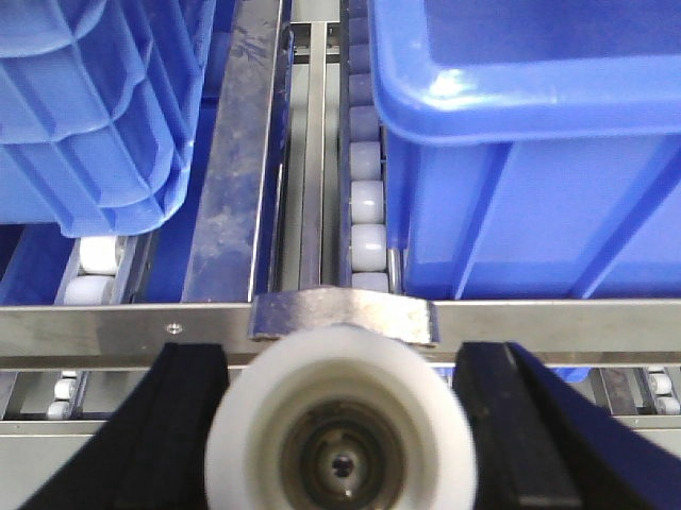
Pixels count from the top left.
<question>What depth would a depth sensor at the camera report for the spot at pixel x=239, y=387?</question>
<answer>9.0 cm</answer>
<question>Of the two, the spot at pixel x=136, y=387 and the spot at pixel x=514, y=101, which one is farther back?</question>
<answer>the spot at pixel x=514, y=101</answer>
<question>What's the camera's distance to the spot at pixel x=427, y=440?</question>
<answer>8.7 cm</answer>
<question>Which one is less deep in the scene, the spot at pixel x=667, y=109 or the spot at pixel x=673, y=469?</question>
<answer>the spot at pixel x=673, y=469</answer>
